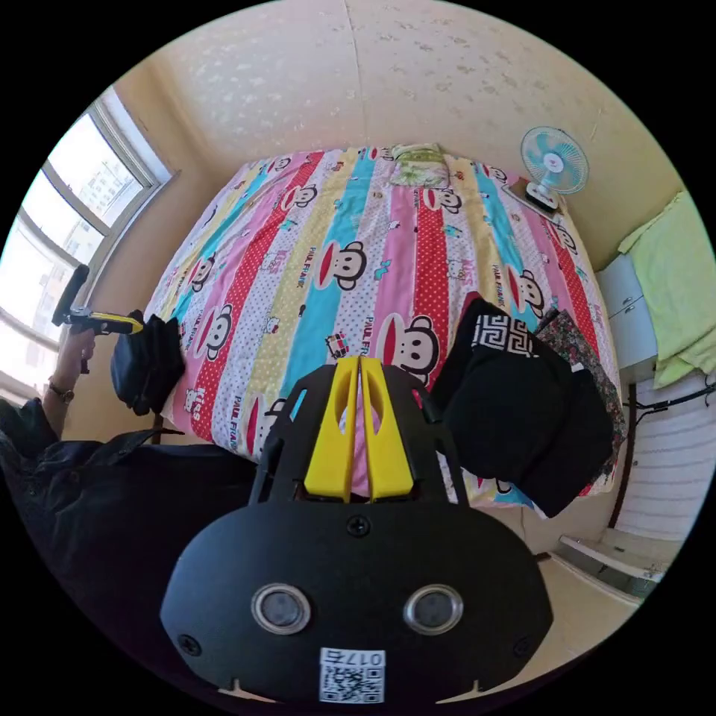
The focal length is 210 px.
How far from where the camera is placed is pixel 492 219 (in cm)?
59.1

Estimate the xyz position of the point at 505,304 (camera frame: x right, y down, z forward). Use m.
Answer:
(0.429, -0.182, 0.508)

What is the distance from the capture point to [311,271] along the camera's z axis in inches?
23.88

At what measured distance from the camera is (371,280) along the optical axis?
1.911 feet

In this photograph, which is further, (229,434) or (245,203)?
(245,203)

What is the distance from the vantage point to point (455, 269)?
1.810ft

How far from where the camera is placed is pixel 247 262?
64.6cm

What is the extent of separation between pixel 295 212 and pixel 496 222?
2.609ft

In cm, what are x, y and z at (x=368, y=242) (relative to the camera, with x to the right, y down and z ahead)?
(2.9, -40.6, 61.4)

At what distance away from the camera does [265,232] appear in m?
0.674

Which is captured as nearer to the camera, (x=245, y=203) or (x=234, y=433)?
(x=234, y=433)

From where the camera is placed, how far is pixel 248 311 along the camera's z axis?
1.958ft

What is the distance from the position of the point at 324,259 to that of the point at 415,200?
0.459m

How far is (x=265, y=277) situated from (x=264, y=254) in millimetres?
114

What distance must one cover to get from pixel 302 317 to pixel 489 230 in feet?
2.422

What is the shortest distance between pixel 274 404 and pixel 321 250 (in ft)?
1.654

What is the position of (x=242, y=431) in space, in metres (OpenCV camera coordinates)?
(-0.324, 0.178, 0.509)

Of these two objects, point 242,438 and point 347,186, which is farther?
point 347,186

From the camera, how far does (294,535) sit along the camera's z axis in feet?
0.138

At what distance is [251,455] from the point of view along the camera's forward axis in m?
0.502

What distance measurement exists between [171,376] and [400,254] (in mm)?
861
